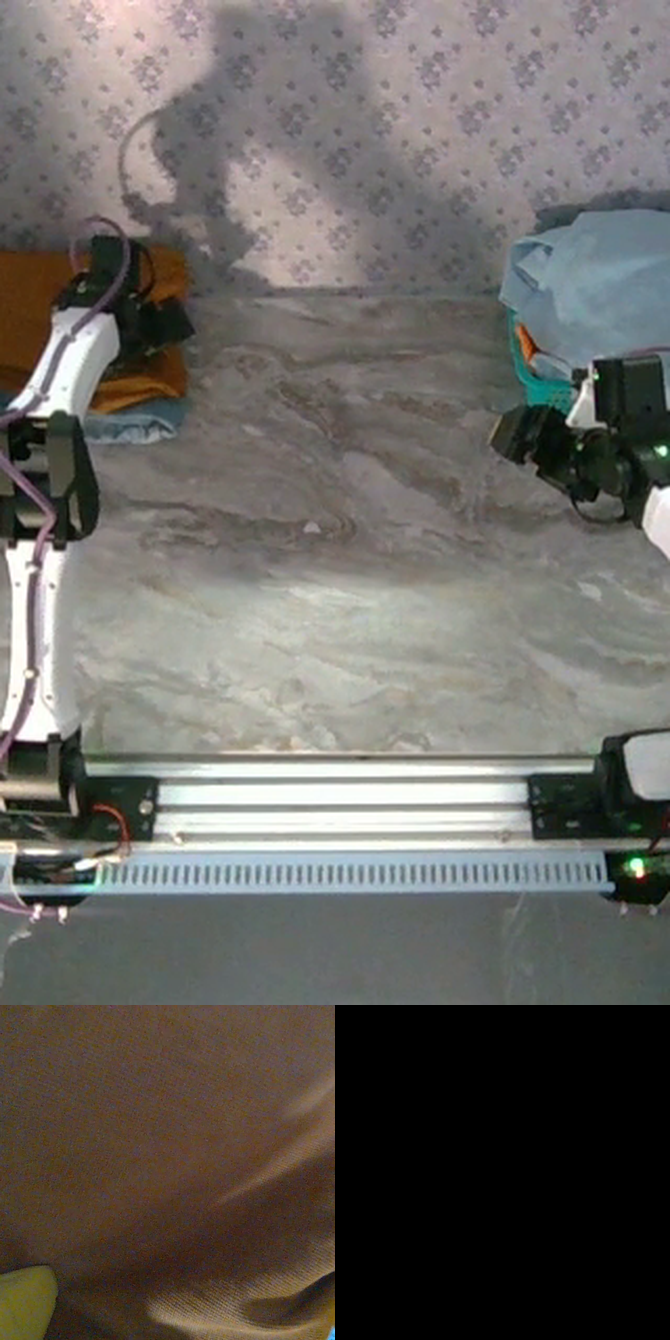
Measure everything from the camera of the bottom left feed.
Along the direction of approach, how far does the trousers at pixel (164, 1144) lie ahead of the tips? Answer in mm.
22mm
